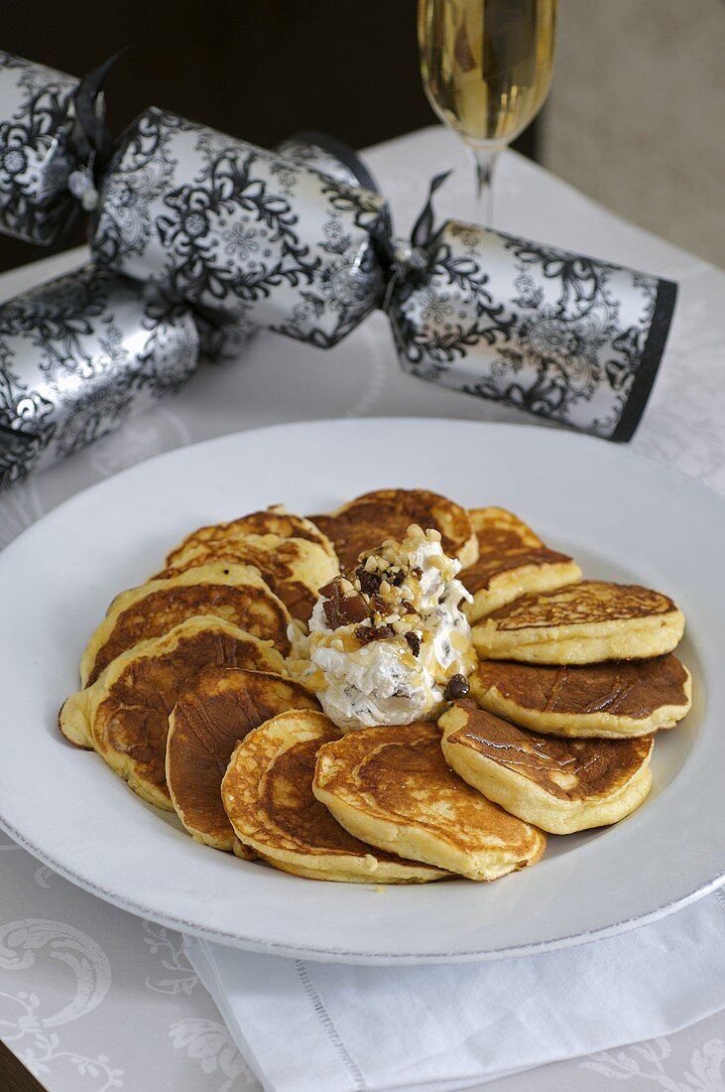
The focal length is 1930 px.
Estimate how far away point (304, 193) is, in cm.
75.5
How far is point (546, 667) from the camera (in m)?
0.627
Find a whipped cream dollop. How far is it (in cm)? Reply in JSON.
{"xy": [388, 634], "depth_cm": 61.8}
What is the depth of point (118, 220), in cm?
75.7
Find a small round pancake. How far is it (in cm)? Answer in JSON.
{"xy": [420, 803], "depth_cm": 57.4}
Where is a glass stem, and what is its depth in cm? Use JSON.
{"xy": [484, 184], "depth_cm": 82.4}
